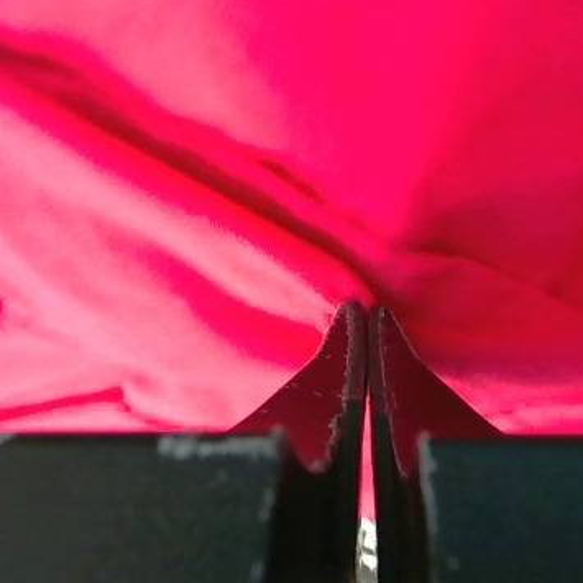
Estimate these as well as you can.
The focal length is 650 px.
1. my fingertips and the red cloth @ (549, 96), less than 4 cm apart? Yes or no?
No.
